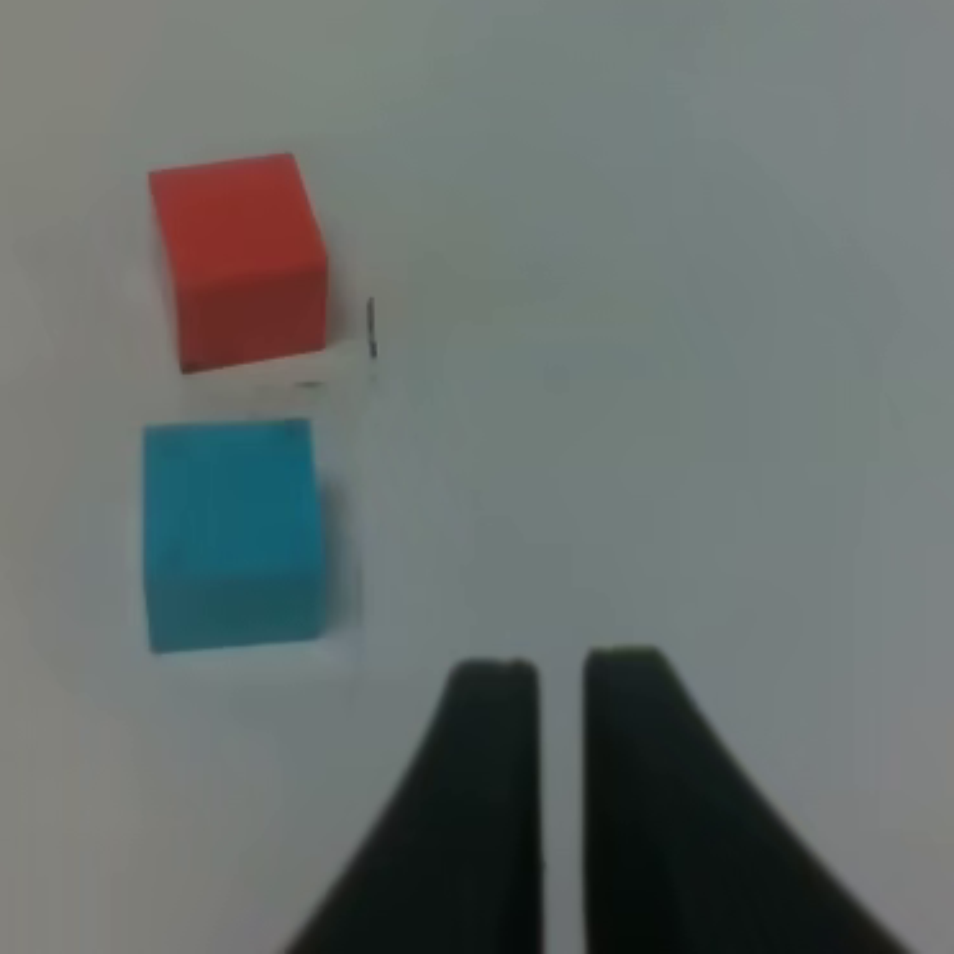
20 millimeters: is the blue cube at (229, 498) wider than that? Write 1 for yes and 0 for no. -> 1
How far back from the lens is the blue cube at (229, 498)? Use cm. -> The blue cube at (229, 498) sits about 36.3 centimeters away.
